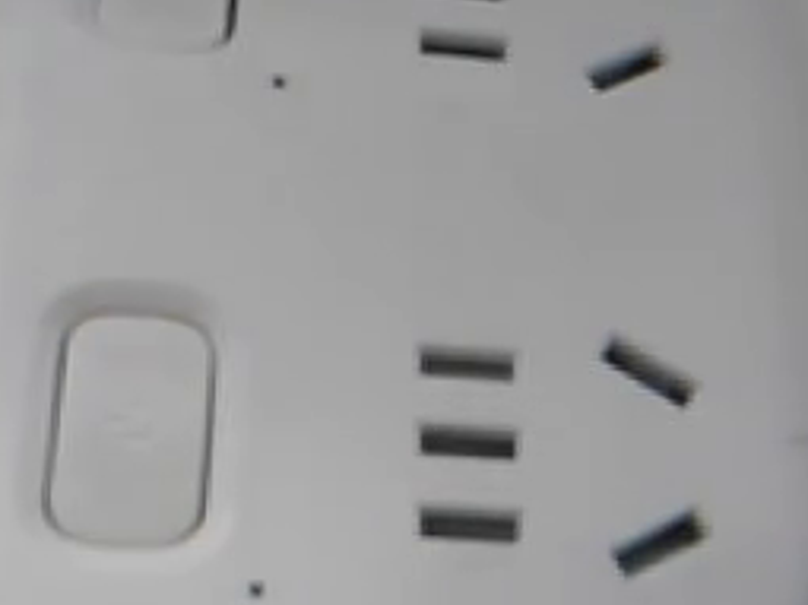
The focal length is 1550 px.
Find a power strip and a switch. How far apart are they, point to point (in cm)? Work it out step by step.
Power strip: pixel (378, 536), depth ≈ 10.3 cm
Switch: pixel (131, 438), depth ≈ 10.4 cm
Offset across the image ≈ 1.8 cm
Depth offset = 10.4 - 10.3 = 0.1 cm
Straight-line distance = √(offset across the image² + depth offset²) = √(1.8² + 0.1²) = 1.8 cm
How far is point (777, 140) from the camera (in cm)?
12.3
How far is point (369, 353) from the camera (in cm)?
10.8
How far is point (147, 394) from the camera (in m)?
0.105
